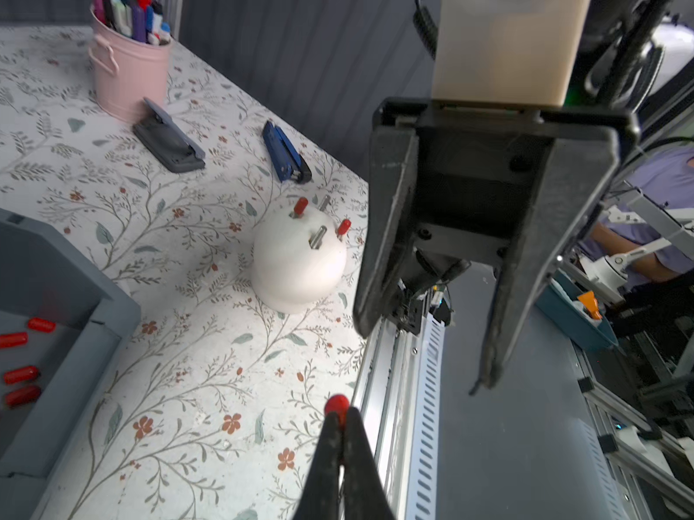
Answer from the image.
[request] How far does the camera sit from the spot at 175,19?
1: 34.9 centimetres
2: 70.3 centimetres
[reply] 2
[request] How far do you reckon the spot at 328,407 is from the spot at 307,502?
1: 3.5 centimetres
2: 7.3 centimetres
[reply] 1
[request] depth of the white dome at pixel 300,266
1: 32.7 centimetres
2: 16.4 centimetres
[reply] 1
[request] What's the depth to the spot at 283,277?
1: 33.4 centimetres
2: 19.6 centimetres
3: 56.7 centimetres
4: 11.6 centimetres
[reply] 1
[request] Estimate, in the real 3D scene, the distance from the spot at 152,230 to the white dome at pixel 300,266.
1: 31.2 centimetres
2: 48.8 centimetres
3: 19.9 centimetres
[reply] 3
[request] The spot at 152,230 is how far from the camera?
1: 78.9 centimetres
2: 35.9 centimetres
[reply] 2
